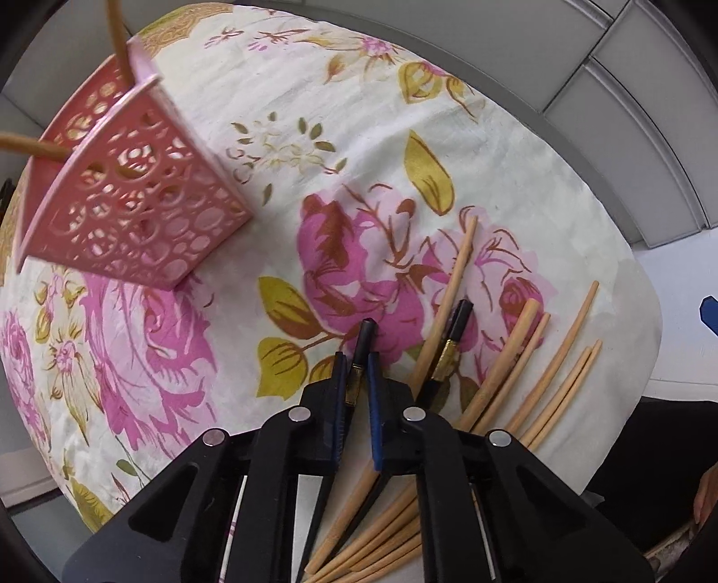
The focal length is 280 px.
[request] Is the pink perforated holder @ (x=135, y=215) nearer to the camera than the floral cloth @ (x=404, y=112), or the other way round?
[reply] Of the floral cloth @ (x=404, y=112) and the pink perforated holder @ (x=135, y=215), the lower depth value goes to the pink perforated holder.
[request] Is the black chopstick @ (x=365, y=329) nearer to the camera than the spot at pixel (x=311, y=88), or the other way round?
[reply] Of the spot at pixel (x=311, y=88) and the black chopstick @ (x=365, y=329), the lower depth value goes to the black chopstick @ (x=365, y=329).
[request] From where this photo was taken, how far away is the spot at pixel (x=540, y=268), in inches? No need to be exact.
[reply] Seen from the camera, the spot at pixel (x=540, y=268) lies at a depth of 5 inches.
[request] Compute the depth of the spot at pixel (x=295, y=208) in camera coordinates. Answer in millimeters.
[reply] The distance between the lens and the spot at pixel (x=295, y=208) is 138 millimeters.
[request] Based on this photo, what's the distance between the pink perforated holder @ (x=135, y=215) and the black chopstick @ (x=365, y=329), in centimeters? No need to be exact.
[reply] The segment joining the pink perforated holder @ (x=135, y=215) and the black chopstick @ (x=365, y=329) has a length of 11 centimeters.
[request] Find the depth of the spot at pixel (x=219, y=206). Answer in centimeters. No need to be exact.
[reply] The spot at pixel (x=219, y=206) appears at a camera distance of 11 centimeters.
